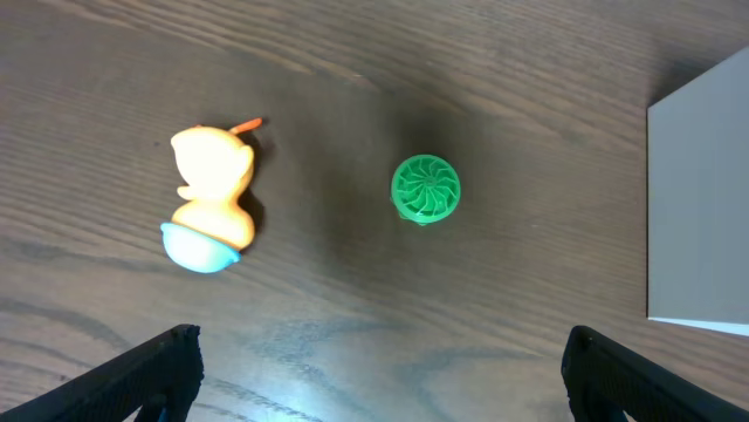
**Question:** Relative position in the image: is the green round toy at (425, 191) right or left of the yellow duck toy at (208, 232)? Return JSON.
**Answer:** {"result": "right"}

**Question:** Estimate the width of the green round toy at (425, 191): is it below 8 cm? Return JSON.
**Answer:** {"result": true}

